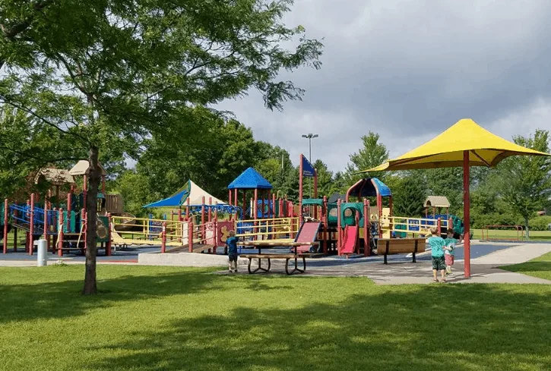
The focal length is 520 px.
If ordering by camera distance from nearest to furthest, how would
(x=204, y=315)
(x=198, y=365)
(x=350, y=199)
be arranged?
(x=198, y=365)
(x=204, y=315)
(x=350, y=199)

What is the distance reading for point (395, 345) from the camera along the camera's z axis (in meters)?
6.31

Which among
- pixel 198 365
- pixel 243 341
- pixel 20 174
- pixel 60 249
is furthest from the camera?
pixel 60 249

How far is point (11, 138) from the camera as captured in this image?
10.7 meters

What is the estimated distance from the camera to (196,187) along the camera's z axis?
38.2m

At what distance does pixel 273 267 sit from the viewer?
55.3 ft

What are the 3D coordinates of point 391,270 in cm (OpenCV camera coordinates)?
(349, 257, 1570)

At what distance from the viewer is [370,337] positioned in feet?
22.2

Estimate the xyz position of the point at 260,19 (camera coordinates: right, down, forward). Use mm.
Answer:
(-428, -4686, 14641)

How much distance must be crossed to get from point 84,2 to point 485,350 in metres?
7.29

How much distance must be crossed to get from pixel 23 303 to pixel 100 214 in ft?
61.1

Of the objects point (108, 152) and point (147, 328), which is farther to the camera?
point (108, 152)

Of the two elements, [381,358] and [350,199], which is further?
[350,199]

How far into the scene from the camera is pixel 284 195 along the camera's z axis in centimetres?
5775

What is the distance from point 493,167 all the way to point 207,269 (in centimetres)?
964

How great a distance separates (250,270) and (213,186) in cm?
4072

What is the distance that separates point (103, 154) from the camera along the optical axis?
40.8ft

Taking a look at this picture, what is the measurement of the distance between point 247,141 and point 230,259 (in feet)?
138

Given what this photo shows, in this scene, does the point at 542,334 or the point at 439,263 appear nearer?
the point at 542,334

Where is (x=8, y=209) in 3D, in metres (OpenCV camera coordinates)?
(-13.45, 1.19, 26.22)

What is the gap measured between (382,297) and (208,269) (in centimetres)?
734

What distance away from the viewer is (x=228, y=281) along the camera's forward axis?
42.2ft

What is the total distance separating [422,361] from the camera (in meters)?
5.59
